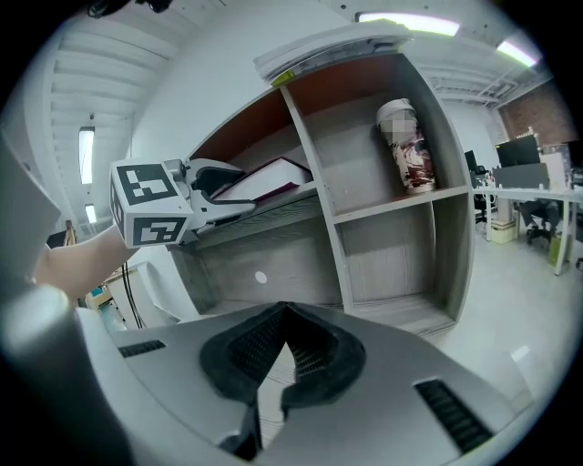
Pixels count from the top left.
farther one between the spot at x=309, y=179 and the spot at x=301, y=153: the spot at x=301, y=153
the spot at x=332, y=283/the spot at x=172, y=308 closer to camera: the spot at x=332, y=283
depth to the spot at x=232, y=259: 51 centimeters
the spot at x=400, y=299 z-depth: 30 centimeters
